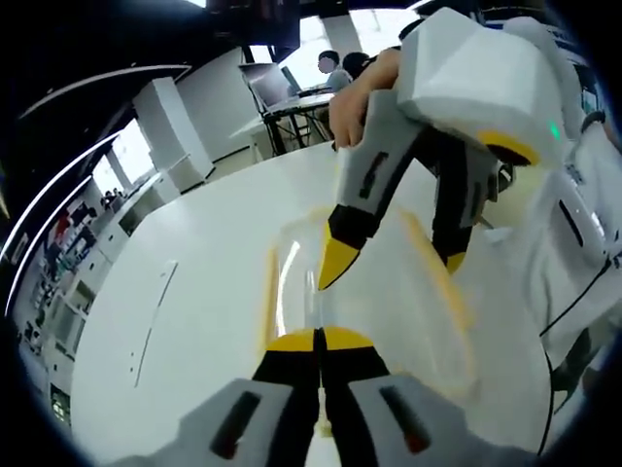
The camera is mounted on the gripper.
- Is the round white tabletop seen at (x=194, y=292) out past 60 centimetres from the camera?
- nope
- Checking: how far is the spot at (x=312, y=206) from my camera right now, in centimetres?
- ~36.0 centimetres
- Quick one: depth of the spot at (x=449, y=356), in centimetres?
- ~12.8 centimetres
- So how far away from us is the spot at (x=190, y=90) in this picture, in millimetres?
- ~2950 millimetres
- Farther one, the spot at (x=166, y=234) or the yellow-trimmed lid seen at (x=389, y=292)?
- the spot at (x=166, y=234)
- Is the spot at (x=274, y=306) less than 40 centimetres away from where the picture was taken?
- yep
